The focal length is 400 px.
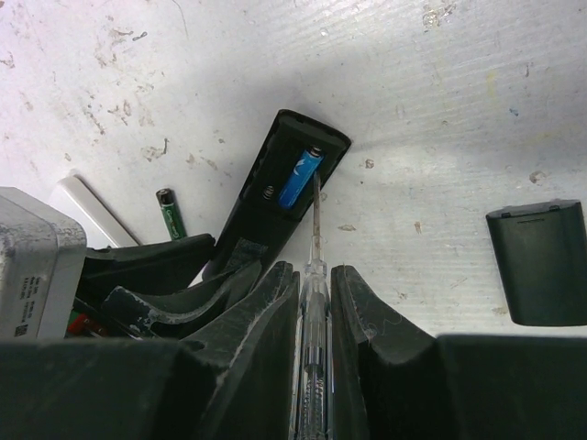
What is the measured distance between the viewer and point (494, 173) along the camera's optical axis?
176 millimetres

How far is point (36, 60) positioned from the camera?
29.3 cm

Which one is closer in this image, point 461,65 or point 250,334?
point 250,334

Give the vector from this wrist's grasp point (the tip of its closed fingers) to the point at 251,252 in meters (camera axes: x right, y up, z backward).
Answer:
(-0.034, -0.003, -0.106)

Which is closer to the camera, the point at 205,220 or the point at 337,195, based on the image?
the point at 337,195

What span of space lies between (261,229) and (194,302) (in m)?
0.064

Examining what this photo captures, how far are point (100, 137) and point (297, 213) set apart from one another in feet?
0.565

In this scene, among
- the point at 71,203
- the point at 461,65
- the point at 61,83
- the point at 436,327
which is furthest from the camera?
the point at 71,203

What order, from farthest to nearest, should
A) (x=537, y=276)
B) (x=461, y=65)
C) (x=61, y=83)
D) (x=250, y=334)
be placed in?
1. (x=61, y=83)
2. (x=537, y=276)
3. (x=461, y=65)
4. (x=250, y=334)

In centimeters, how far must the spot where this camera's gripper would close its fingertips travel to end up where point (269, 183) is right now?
8.3

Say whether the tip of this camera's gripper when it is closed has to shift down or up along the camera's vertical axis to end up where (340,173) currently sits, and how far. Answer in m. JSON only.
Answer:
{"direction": "up", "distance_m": 0.043}

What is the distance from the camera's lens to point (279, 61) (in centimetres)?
20.1

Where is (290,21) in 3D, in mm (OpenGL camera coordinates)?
(-1, 94, -187)

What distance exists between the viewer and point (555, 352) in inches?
1.20

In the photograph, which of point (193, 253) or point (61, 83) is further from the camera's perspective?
point (61, 83)

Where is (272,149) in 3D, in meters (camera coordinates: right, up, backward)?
(-0.010, 0.036, -0.205)

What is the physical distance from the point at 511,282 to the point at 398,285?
65mm

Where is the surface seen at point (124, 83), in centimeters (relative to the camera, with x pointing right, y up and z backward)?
(-10.8, 8.7, -26.2)

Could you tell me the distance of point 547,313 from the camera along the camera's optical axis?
18.8 cm

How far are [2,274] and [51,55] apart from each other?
0.772 feet

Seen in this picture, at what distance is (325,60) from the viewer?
0.188 m

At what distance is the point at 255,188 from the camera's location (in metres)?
0.224

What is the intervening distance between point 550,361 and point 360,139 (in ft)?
0.586

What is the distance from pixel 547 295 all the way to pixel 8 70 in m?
0.393

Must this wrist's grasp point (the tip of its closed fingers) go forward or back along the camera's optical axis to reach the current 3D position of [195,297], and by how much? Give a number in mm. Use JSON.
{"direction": "forward", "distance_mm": 51}

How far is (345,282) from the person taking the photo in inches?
4.40

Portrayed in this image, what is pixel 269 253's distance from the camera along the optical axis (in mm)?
256
